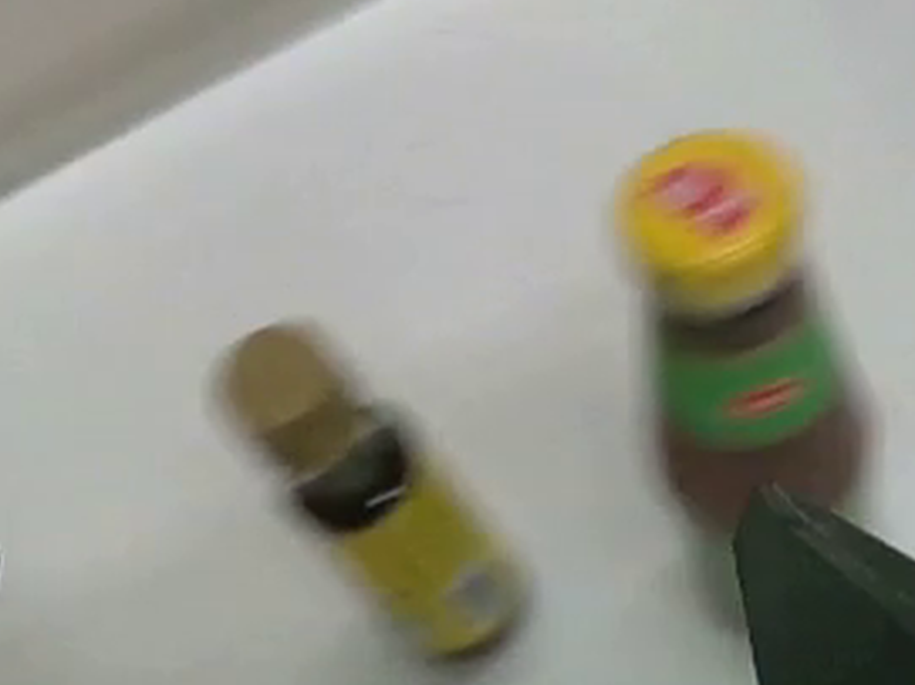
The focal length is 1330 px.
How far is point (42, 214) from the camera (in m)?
0.574
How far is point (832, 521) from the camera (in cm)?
12.8
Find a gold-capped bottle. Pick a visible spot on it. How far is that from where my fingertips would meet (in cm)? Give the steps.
Where the fingertips would meet: at (359, 528), depth ≈ 14.9 cm
Gold-capped bottle: at (410, 538), depth ≈ 34.1 cm
Ahead = object depth − fingertip depth = 34.1 − 14.9 = 19.2 cm
Right of the fingertips ≈ 0.7 cm
Down from the fingertips ≈ 2.7 cm
Distance = √(ahead² + right² + down²) = √(19.2² + 0.7² + 2.7²) = 19.4 cm
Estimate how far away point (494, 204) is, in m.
0.497
